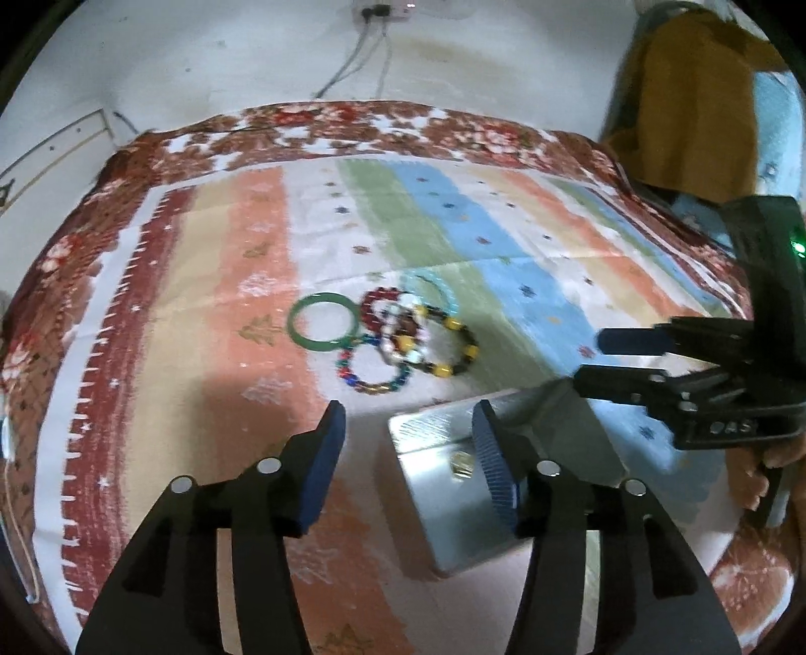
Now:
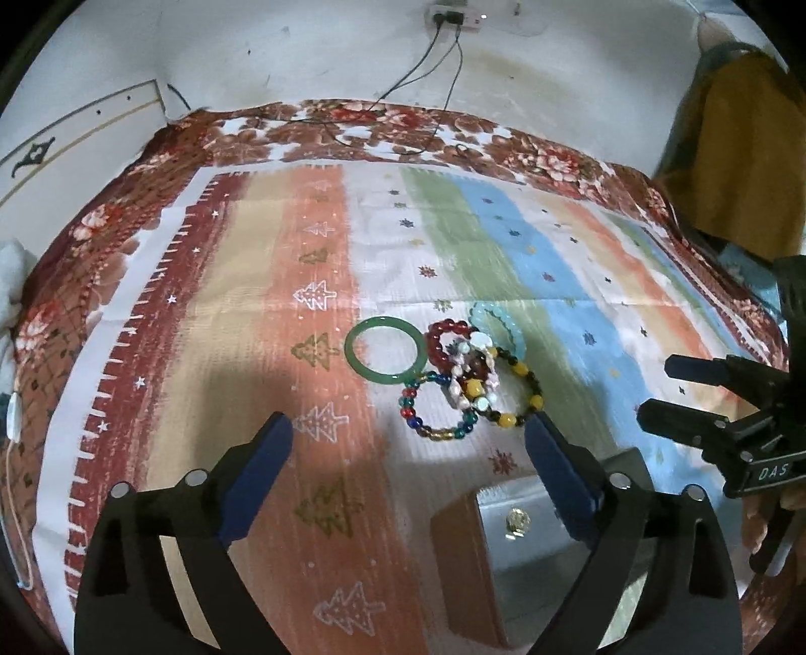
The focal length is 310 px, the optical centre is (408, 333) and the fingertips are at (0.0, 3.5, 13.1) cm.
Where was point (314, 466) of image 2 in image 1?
[262, 428]
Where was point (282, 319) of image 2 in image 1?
[230, 309]
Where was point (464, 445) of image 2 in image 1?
[400, 396]
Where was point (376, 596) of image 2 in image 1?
[328, 543]
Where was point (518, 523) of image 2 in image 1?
[463, 465]
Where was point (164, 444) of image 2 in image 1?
[137, 431]
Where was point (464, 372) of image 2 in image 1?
[395, 331]
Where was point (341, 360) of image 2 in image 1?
[283, 335]
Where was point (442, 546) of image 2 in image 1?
[384, 488]
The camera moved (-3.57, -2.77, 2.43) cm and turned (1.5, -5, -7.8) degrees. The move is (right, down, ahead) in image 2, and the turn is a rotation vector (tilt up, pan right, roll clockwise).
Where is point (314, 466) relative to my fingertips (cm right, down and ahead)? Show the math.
Same point in image 1: (262, 428)
Lens distortion: too large to triangulate
Depth by eye ≈ 19.0 cm
Right of the camera ≈ -6.4 cm
Down from the camera ≈ 9.1 cm
Offset = (right, down, depth) - fingertips = (-6.4, 9.1, 19.0) - (0.0, 3.5, 13.1) = (-6.4, 5.6, 5.9) cm
Between the fingers? no
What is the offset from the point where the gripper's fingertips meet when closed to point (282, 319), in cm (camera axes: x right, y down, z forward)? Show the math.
Same point in image 1: (230, 309)
Lens distortion: too large to triangulate
Depth by eye ≈ 27.5 cm
Right of the camera ≈ -11.8 cm
Down from the camera ≈ -1.3 cm
Offset = (right, down, depth) - fingertips = (-11.8, -1.3, 27.5) - (0.0, 3.5, 13.1) = (-11.8, -4.8, 14.4) cm
Between the fingers? no
